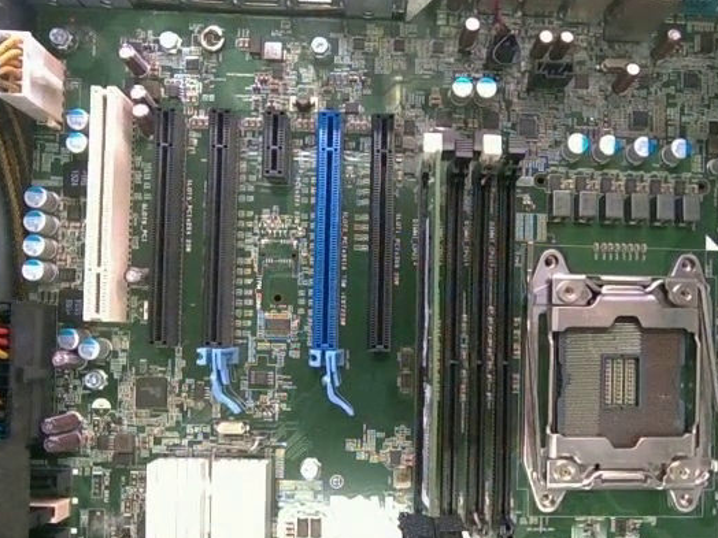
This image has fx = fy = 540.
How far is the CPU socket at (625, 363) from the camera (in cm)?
21.4
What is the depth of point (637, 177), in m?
0.22
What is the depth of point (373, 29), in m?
0.21
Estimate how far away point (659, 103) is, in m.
0.22
